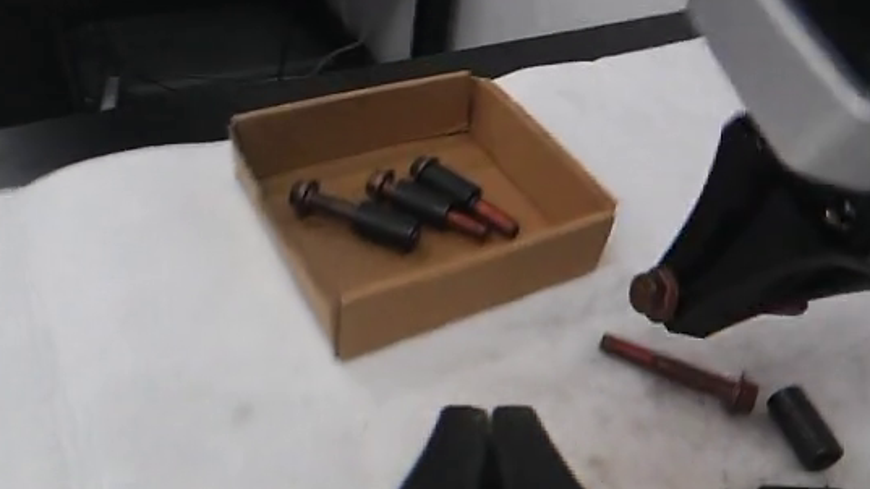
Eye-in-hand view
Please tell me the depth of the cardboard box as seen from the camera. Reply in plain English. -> Roughly 37.5 centimeters from the viewpoint.
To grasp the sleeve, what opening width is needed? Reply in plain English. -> About 1.8 centimeters, judging by the image.
